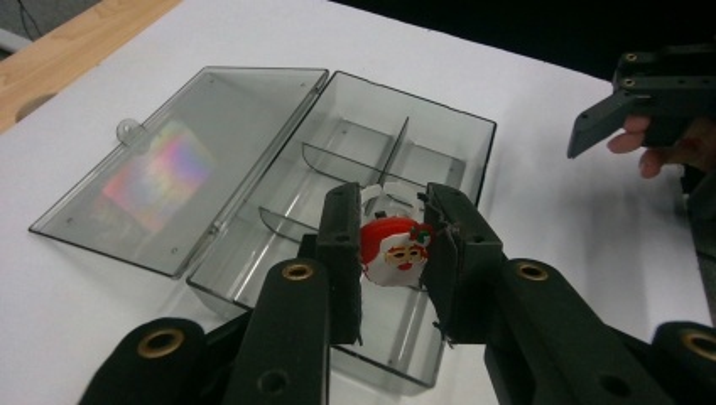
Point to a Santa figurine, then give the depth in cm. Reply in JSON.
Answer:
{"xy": [395, 250], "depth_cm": 9.1}

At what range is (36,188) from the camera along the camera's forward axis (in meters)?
0.242

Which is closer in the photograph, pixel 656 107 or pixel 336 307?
pixel 336 307

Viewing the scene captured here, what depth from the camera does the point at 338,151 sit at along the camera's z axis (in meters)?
0.284

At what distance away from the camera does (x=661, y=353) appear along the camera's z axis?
0.057 meters

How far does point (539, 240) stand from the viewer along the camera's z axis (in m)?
0.256

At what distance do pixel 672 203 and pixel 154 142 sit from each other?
1.325 ft

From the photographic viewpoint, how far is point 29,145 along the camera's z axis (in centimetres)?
26.0

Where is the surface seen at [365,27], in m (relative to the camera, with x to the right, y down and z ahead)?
(0.008, -0.183, 0.382)

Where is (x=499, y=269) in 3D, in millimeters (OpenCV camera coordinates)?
(29, 14, 74)

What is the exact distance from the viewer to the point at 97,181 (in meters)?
0.248

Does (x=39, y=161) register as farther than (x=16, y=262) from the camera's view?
Yes

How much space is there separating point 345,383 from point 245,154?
173mm

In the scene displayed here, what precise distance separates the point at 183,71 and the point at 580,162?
34.9 cm

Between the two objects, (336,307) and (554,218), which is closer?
(336,307)

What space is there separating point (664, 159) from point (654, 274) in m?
0.078

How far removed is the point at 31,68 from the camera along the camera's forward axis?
0.332m

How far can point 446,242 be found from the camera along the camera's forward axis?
81mm
